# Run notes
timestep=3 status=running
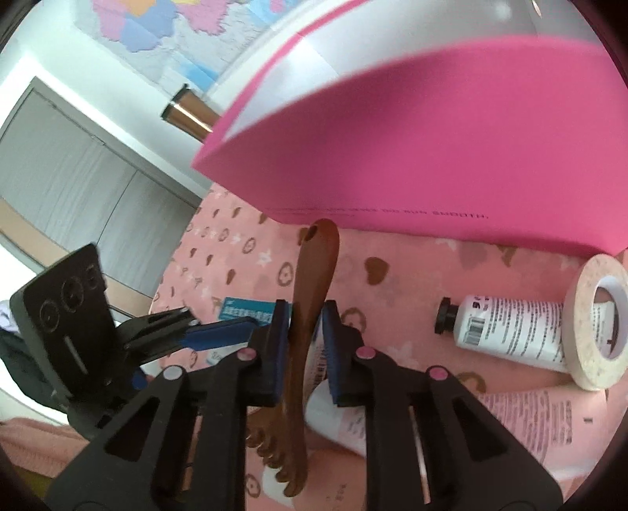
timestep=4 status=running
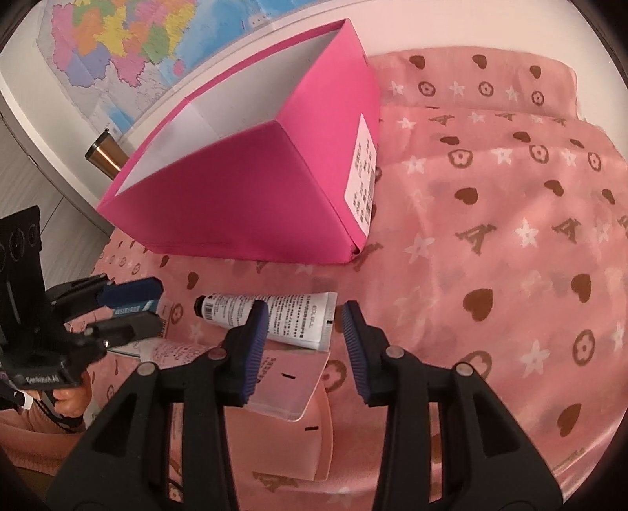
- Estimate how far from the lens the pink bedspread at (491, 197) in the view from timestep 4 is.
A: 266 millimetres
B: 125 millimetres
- B
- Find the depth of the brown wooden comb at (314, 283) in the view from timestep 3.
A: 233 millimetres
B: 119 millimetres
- B
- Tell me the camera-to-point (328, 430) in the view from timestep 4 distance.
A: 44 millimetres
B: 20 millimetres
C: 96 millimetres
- C
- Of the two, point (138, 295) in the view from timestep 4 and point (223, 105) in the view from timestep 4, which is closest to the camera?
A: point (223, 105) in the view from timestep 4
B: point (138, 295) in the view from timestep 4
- B
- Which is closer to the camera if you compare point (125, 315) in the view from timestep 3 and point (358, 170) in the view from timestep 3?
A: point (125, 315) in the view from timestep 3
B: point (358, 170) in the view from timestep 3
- B
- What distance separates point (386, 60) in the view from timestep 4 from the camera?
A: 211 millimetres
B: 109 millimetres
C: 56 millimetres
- A
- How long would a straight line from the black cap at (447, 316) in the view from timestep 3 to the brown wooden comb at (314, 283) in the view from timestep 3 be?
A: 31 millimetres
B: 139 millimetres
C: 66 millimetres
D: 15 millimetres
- C
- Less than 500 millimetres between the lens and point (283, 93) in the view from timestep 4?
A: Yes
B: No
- A
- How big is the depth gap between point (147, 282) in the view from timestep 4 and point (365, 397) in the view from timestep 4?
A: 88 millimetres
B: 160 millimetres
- A
